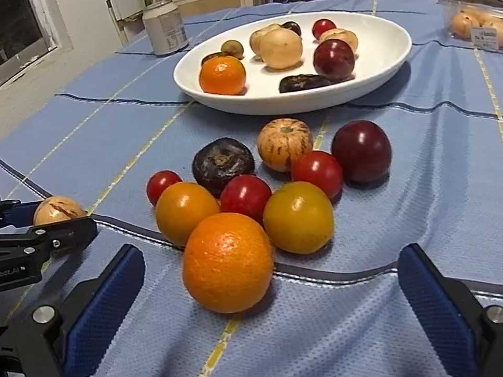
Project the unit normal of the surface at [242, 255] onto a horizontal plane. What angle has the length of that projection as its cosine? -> About 56°.
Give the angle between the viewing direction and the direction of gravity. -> About 47°.
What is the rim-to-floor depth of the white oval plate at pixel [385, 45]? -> About 3.2 centimeters.
